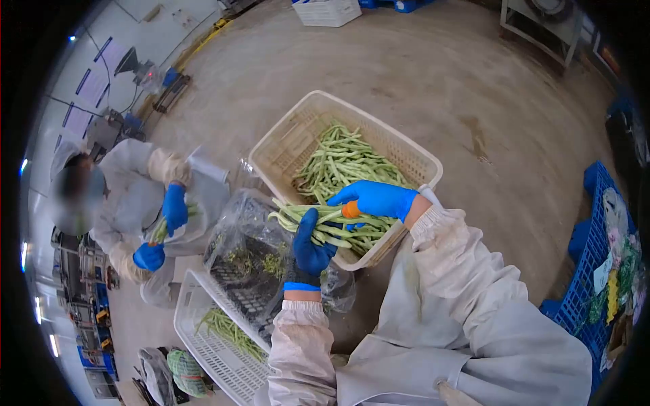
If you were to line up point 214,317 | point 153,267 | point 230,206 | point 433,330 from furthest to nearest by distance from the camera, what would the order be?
point 214,317 > point 230,206 > point 153,267 > point 433,330

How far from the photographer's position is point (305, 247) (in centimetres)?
36.3

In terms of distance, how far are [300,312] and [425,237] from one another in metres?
0.227

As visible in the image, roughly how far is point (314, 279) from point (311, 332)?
103 millimetres

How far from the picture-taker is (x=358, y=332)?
78.8cm

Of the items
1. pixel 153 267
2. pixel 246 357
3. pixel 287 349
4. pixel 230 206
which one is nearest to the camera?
pixel 287 349

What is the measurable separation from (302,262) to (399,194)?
198mm

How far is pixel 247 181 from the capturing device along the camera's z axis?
116.7 cm

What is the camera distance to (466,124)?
35.06 inches

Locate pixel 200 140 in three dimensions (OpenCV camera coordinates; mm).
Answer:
(-1288, -683, 1550)

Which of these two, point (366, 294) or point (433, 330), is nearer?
point (433, 330)

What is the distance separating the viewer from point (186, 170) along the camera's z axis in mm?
568

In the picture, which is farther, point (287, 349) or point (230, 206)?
point (230, 206)

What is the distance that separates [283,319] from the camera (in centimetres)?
29.9

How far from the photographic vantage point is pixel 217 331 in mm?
905

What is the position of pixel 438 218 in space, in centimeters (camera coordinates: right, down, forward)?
(14.6, 0.6, 28.0)

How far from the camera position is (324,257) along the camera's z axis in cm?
38.6

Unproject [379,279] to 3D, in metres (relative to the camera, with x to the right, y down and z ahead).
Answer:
(0.156, 0.254, 0.771)

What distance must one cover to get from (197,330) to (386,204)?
1.186 m

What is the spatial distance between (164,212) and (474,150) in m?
1.313

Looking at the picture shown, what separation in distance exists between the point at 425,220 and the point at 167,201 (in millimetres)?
693

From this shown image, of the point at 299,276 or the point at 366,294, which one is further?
the point at 366,294

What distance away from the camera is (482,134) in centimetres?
85.4
